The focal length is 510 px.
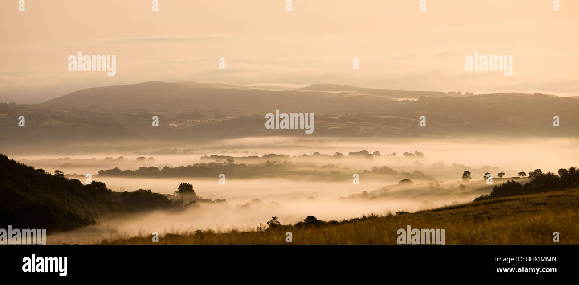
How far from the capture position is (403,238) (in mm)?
21016

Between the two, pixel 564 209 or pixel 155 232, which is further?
pixel 564 209

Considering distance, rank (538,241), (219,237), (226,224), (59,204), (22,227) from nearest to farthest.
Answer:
(538,241)
(219,237)
(226,224)
(22,227)
(59,204)

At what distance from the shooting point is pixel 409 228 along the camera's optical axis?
24250 millimetres

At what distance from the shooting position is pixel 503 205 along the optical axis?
1601 inches

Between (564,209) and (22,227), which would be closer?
(564,209)

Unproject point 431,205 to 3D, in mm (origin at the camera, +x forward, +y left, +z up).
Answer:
(54344, -15023, -6653)

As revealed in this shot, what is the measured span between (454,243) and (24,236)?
37220mm

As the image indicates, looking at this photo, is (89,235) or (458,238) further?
(89,235)

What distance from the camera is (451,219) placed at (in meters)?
33.1

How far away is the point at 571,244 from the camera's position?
1823 centimetres

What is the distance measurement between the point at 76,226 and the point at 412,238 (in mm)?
63966

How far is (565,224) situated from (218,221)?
18.6 metres

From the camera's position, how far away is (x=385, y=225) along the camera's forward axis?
2880 cm

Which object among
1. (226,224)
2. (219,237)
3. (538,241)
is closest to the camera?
(538,241)

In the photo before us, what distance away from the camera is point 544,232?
2083 cm

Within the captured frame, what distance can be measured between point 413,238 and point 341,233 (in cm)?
318

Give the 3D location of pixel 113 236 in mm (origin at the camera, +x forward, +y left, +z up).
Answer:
(28469, 9718, -5210)

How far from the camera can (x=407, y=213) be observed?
42.5 meters

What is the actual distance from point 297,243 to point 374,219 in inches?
723

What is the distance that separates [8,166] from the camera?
78250mm

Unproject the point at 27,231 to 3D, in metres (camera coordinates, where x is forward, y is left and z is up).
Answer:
(54.75, 27.88, -9.50)
